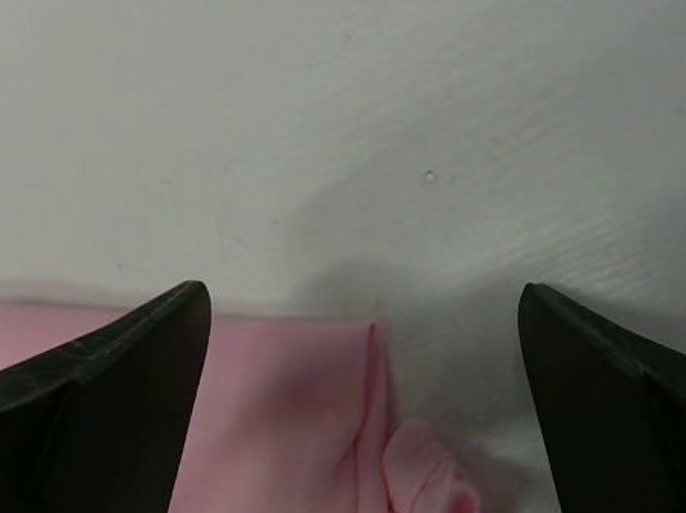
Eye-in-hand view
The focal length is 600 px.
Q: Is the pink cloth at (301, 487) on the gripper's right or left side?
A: left
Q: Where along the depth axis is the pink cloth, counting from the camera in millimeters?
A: ~168 millimetres
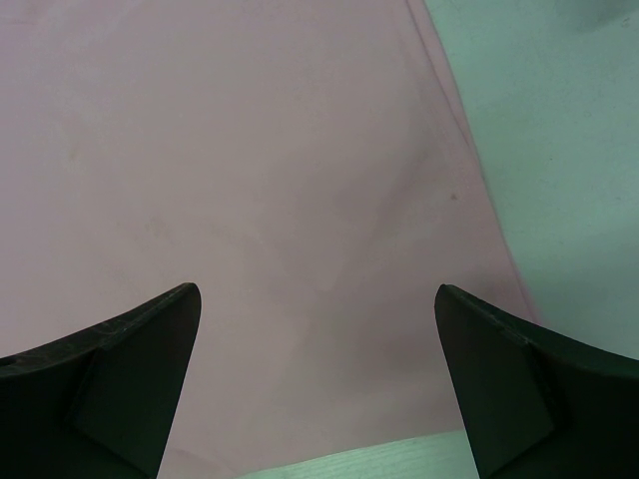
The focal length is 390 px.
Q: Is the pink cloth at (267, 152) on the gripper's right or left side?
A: left
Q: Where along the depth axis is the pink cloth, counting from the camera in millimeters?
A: ~282 millimetres
